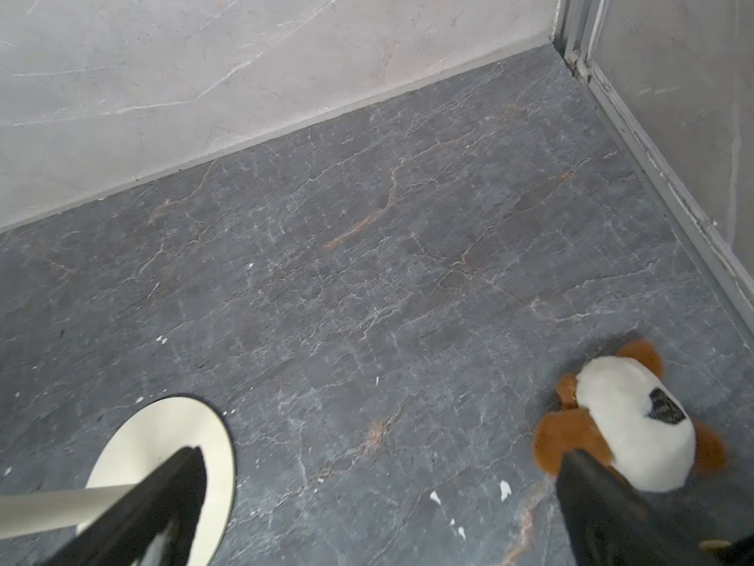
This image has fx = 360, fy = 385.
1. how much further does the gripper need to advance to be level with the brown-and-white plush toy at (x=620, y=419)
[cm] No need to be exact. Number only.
9
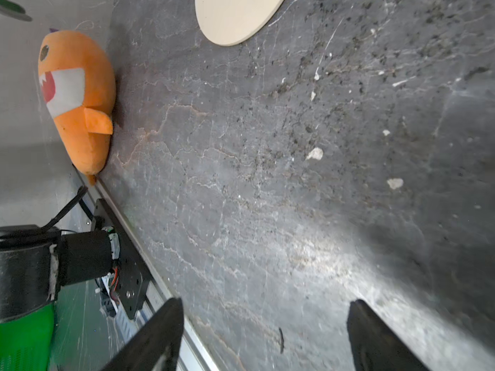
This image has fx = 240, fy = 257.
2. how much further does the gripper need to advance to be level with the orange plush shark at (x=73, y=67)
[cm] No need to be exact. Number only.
29
